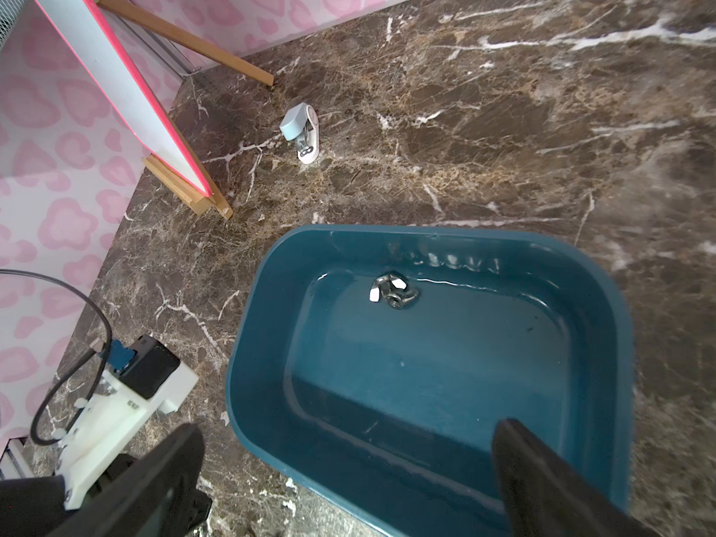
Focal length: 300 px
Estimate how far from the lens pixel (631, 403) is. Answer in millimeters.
138 millimeters
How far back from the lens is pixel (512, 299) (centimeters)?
22.7 centimeters
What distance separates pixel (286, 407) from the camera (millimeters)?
269 millimeters
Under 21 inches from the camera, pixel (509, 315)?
Yes
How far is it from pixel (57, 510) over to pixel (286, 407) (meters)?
0.152 meters
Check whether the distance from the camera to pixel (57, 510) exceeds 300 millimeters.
No
